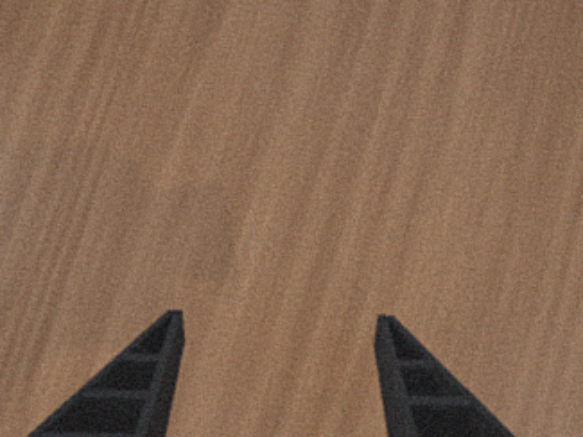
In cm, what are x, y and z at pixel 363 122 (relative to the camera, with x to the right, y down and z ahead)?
(2.5, -3.3, 19.0)

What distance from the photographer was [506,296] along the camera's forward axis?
0.576 ft

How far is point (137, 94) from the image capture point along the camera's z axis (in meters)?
0.20

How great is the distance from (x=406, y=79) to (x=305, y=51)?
3.7 cm

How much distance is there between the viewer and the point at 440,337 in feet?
0.58

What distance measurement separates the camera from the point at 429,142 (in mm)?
187

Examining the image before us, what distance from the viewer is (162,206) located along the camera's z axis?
0.19 m

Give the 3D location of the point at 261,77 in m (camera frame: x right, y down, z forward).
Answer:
(-0.011, -0.051, 0.197)

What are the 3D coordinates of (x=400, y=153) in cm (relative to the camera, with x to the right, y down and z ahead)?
(3.8, -2.2, 18.7)

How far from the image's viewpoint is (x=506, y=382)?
0.563 ft

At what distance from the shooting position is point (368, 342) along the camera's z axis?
0.585 ft

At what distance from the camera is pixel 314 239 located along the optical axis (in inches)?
7.32

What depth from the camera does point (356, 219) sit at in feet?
0.61
